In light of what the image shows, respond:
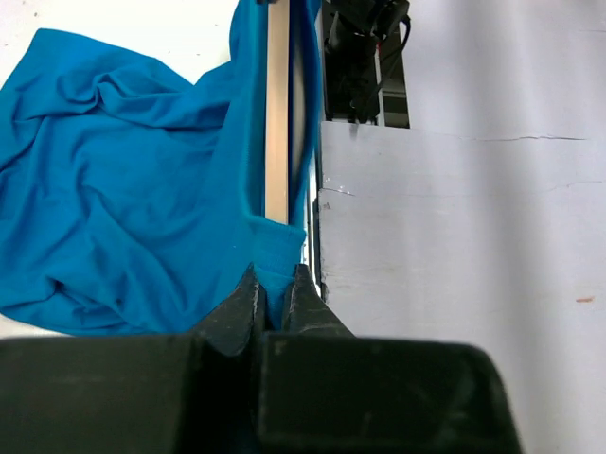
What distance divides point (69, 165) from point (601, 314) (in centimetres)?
66.5

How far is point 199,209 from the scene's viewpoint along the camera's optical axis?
1.345 ft

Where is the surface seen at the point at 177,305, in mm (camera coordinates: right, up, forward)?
(-118, -74, 369)

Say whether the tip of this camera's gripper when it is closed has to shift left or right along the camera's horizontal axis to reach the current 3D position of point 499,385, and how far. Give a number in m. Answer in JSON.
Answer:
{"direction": "right", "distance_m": 0.024}

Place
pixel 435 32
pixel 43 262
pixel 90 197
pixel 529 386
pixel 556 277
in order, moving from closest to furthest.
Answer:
pixel 43 262 → pixel 90 197 → pixel 529 386 → pixel 556 277 → pixel 435 32

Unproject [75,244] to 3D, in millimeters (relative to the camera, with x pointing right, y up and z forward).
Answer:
(-222, -14, 372)

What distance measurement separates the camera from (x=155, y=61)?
1.456 ft

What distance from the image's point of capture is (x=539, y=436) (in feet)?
1.374

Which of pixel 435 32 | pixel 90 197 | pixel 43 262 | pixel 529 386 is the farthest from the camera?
pixel 435 32

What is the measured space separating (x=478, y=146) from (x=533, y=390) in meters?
0.312

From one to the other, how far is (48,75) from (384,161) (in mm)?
407

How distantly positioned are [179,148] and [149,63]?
0.372 feet

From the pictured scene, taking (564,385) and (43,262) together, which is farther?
(564,385)

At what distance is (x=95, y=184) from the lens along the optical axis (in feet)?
1.307

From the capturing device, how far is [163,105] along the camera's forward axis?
1.407ft

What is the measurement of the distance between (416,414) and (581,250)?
59.1 centimetres

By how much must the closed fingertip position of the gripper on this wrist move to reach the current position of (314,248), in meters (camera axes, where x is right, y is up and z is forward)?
(0.027, -0.004, 0.280)

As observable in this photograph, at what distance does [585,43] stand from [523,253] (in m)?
0.378

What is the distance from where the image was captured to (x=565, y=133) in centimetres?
53.2

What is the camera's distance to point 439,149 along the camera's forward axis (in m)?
0.491

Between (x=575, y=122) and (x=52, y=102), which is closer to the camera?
(x=52, y=102)

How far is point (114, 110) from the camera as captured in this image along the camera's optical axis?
1.382 feet

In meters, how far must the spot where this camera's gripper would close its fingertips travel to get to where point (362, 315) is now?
0.291

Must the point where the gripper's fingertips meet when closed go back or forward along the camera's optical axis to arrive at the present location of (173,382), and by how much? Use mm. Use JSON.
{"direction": "back", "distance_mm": 115}

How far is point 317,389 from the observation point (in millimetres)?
32

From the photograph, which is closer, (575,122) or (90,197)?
(90,197)

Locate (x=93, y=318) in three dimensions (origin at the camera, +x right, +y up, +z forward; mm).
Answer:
(-195, -84, 354)
